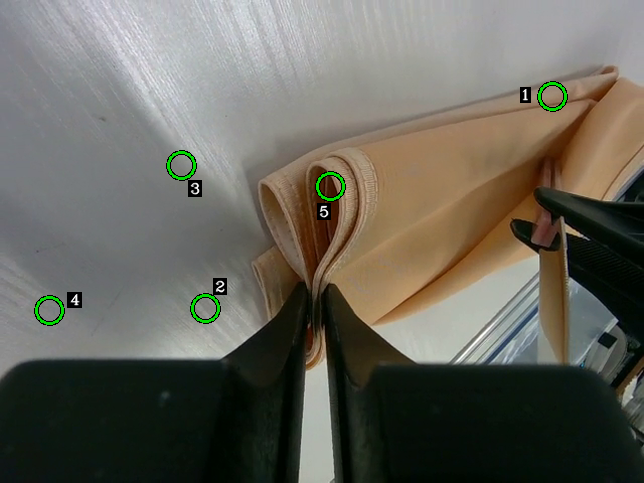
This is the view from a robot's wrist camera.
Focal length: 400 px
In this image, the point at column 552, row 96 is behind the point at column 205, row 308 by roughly 5.7 centimeters.
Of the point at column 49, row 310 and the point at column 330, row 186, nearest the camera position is the point at column 49, row 310.
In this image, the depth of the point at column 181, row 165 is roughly 11.1 centimeters.
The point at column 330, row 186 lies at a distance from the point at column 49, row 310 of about 9.1 centimeters.
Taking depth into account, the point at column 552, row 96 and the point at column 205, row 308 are 19.6 centimeters apart.
